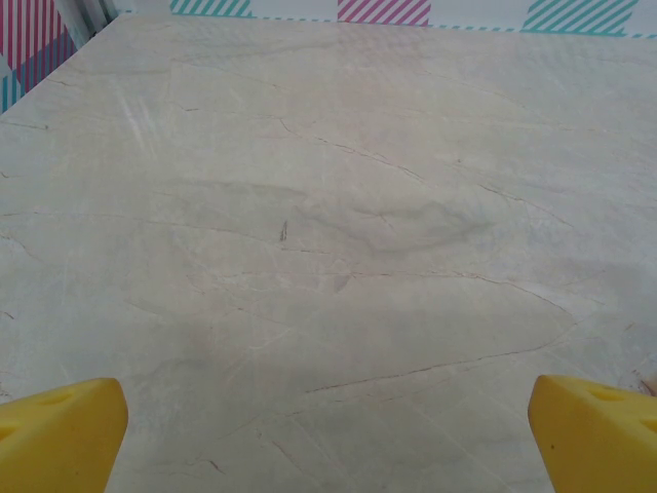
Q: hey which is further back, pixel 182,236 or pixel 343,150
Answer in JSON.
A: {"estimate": "pixel 343,150"}
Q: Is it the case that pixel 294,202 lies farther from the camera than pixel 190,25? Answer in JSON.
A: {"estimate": false}
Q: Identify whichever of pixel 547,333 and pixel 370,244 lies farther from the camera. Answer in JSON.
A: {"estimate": "pixel 370,244"}
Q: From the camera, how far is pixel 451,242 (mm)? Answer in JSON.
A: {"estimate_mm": 199}
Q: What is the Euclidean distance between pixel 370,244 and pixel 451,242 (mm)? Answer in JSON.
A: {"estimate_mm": 40}
